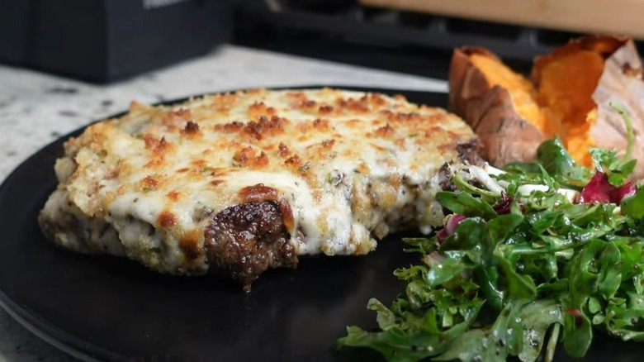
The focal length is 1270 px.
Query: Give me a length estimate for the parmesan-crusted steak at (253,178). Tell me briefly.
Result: around 160 millimeters
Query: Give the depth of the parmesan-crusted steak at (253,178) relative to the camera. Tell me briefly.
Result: The camera is 454 millimeters from the parmesan-crusted steak at (253,178).
